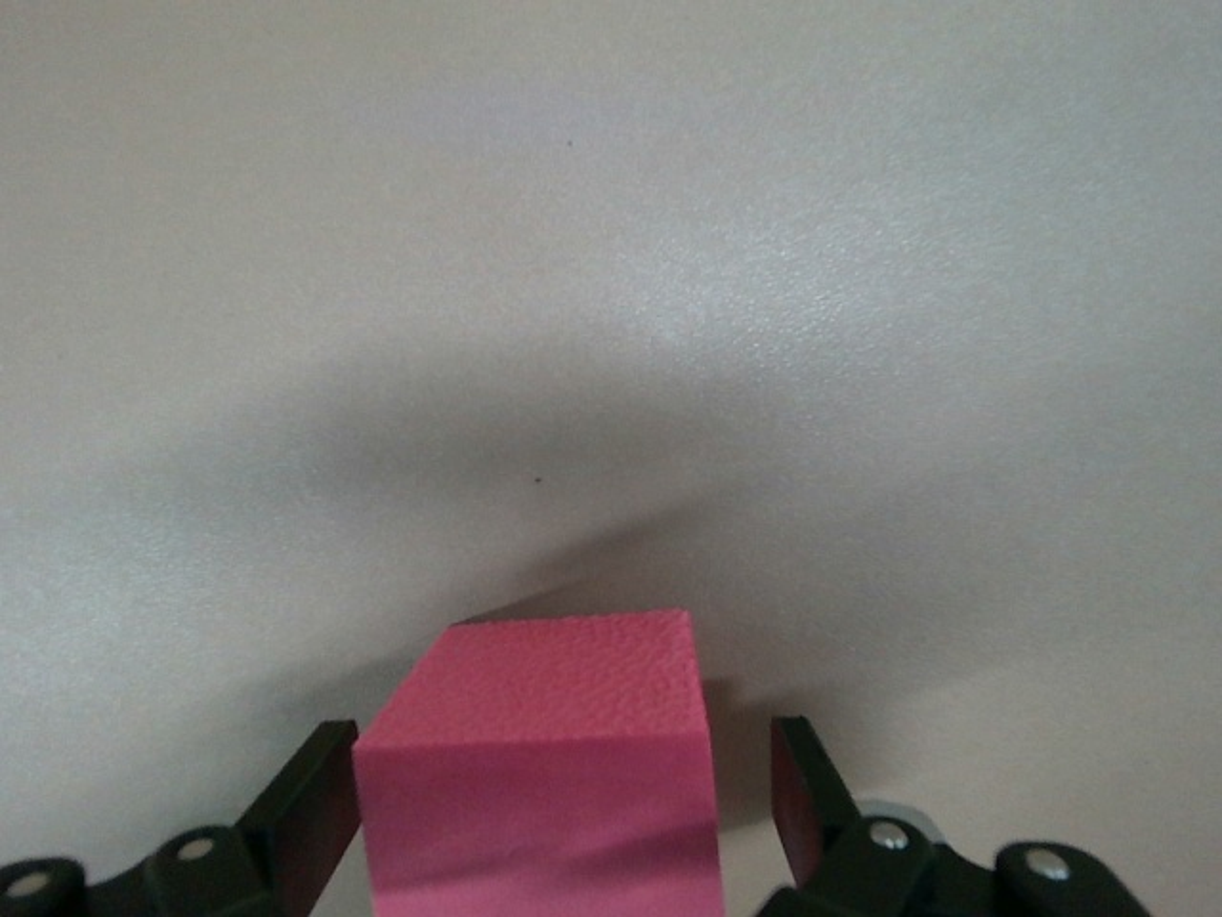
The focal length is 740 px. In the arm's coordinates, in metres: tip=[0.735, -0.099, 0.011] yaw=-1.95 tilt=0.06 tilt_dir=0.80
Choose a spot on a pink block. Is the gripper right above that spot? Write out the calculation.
Pink block: pixel (537, 763)
Where the gripper would land: (566, 730)
Offset right in the image ≈ 0.001 m
Offset up in the image ≈ 0.014 m, after correcting for the viewing angle (in raw pixels, the point is below the landing spot)
Image right, in the arm's axes = (cos(yaw), sin(yaw)) = (cos(-1.95), sin(-1.95)) = (-0.370, -0.929)
Image up, in the arm's axes = (-sin(yaw), cos(yaw)) = (0.929, -0.370)
Move = offset right × image right + offset up × image up = 0.001 × (-0.370, -0.929) + 0.014 × (0.929, -0.370) = (0.013, -0.006) m
Target = tip + move = (0.735, -0.099) + (0.013, -0.006) = (0.748, -0.105) m
Distance to move = √(0.013² + (-0.006)²) = 0.014 m
Lined up (within 0.02 m)? 0.014 < 0.02, so yes
